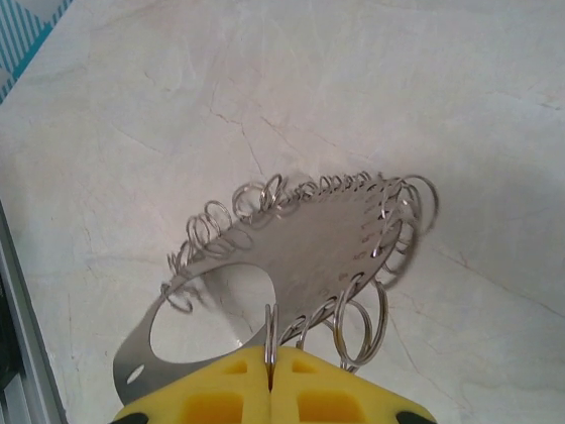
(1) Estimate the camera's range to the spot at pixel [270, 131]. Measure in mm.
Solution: It's roughly 256 millimeters from the lens.
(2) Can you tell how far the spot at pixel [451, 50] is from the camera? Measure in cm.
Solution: 21.3 centimeters, roughly.
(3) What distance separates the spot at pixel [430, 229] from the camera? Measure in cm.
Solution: The depth is 19.0 centimeters.
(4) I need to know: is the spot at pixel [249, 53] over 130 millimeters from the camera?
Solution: yes
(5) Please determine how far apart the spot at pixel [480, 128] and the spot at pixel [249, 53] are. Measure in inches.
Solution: I'd say 6.7 inches.
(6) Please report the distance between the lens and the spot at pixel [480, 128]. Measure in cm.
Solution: Looks like 19.3 centimeters.
